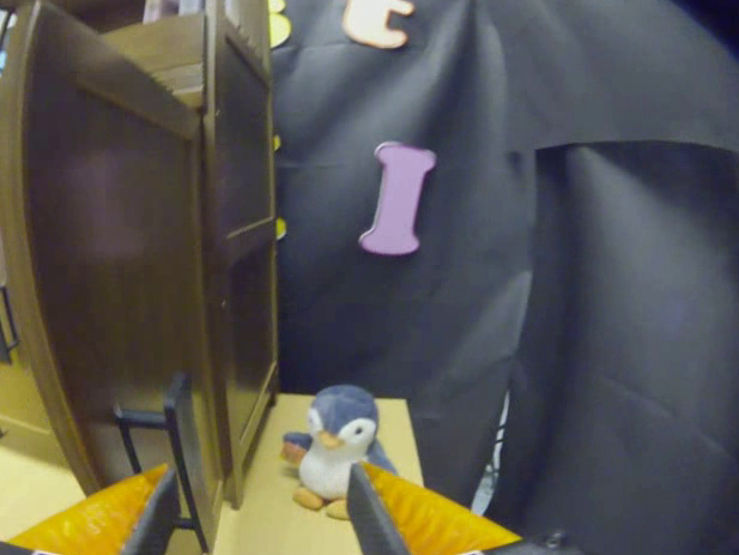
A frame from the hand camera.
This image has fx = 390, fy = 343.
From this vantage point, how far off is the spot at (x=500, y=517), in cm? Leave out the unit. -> 79.9
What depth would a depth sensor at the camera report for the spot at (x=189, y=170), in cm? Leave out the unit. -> 30.2
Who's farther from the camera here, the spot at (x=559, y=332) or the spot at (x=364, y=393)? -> spot at (x=559, y=332)
